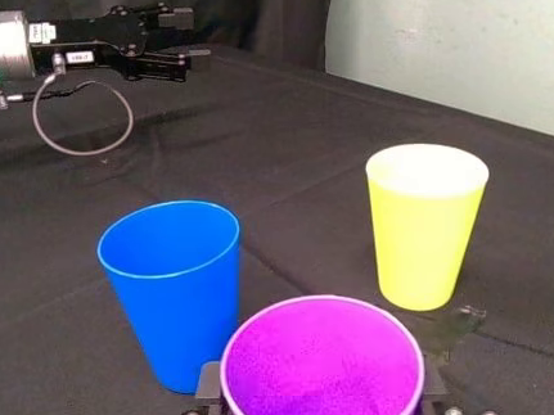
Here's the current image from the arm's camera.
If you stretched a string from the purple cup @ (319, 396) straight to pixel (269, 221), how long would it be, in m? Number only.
0.209
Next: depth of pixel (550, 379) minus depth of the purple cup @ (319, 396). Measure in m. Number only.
0.050
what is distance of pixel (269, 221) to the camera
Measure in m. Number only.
0.391
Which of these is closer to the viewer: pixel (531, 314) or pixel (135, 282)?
pixel (135, 282)
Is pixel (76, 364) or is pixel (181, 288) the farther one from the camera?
pixel (76, 364)
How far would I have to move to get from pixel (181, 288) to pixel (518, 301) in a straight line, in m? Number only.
0.201
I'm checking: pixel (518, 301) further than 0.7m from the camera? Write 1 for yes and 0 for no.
0
